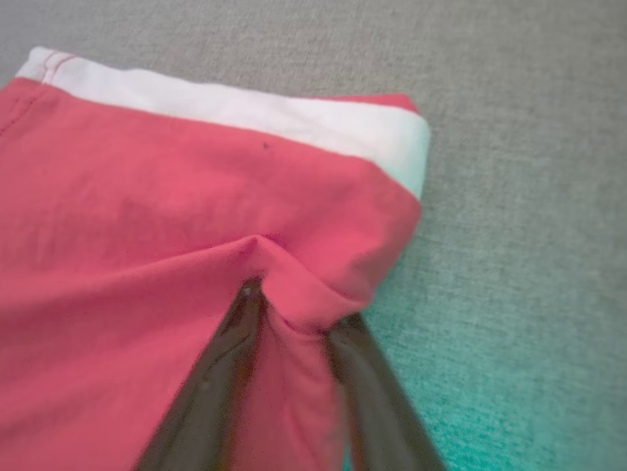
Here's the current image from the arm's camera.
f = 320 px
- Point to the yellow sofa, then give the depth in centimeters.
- Yellow sofa not found
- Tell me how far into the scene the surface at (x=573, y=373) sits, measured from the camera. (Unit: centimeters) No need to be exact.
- 9 centimetres
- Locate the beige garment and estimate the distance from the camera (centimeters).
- Beige garment not found
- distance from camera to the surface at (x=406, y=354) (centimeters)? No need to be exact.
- 10 centimetres
